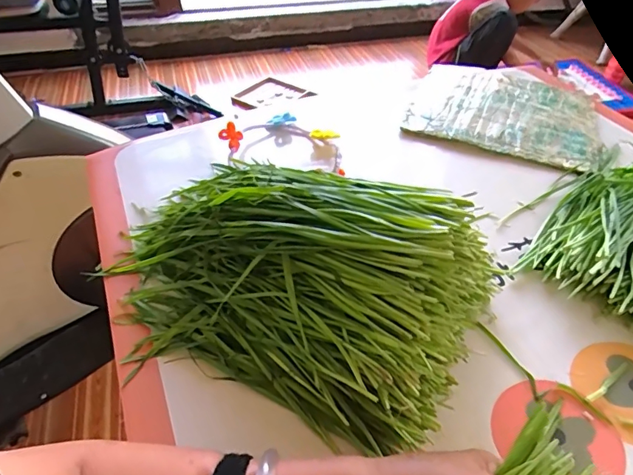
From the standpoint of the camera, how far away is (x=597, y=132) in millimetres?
686

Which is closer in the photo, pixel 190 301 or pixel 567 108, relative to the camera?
pixel 190 301

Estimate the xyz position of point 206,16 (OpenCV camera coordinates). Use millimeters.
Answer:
(-626, -1264, 2614)

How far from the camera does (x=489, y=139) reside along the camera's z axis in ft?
2.189

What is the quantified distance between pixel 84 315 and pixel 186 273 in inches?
28.57

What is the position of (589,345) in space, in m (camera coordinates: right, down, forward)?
(0.253, 0.100, 0.424)

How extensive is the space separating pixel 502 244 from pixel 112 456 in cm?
42.8

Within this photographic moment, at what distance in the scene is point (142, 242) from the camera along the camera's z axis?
0.494 m

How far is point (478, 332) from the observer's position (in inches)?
16.54

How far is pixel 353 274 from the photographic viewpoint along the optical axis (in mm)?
350

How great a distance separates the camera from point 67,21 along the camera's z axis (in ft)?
5.861

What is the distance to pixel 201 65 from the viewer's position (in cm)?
256.5

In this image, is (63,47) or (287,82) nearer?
(63,47)

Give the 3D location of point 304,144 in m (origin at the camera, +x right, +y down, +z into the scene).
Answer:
(-0.018, -0.137, 0.676)

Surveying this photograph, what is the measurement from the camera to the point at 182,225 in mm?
450

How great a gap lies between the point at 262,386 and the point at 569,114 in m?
0.645

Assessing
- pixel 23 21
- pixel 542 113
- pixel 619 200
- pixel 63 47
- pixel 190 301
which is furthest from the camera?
pixel 63 47

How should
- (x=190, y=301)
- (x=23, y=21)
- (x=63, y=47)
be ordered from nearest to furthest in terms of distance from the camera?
(x=190, y=301) < (x=23, y=21) < (x=63, y=47)

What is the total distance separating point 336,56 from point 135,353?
8.765 ft

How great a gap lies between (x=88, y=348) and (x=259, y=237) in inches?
32.61

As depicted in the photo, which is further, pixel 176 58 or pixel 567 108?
pixel 176 58

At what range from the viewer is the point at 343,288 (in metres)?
0.358

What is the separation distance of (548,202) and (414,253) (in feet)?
1.096
